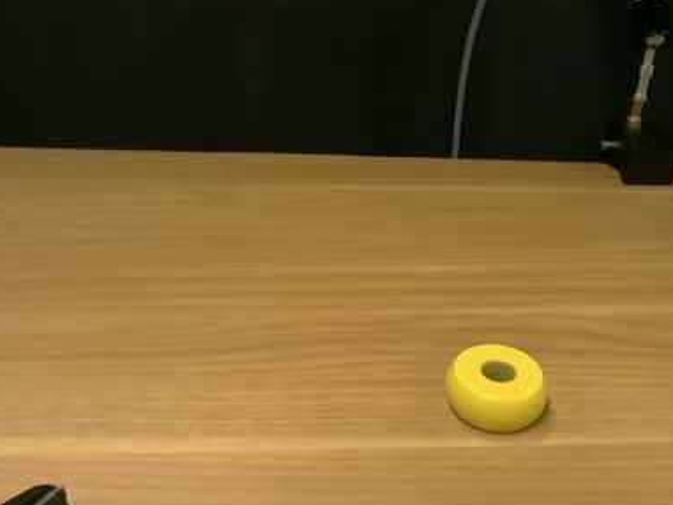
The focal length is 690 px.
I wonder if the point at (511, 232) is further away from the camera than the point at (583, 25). No.
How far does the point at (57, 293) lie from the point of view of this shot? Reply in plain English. Measured from the camera, the point at (57, 293) is 41.1 cm away.
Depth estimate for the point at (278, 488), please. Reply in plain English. The point at (278, 488) has a depth from the camera of 28.4 cm.
